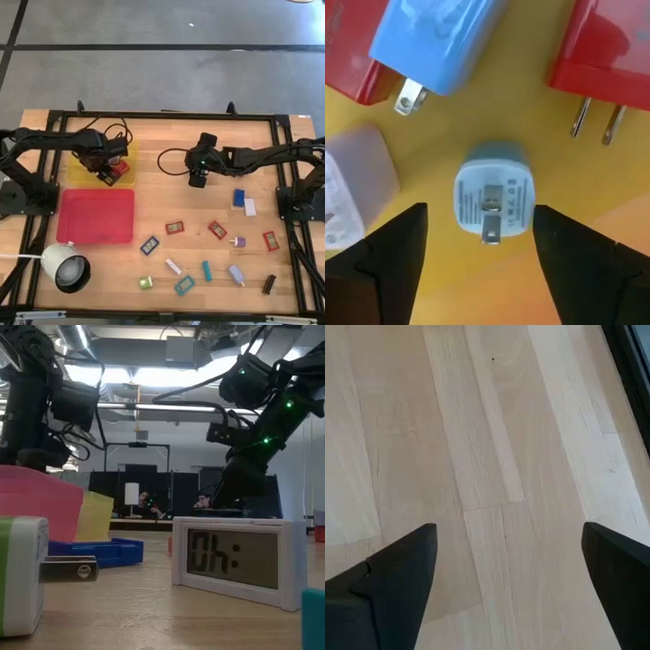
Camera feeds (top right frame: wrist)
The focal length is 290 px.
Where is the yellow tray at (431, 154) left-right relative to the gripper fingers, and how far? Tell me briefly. 2.1cm left, roughly.
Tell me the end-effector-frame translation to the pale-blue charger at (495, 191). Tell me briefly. It's 0.6cm right, 1.0cm up and 0.0cm forward.
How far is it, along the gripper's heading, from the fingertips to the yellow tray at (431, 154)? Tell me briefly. Close to 4.2cm.
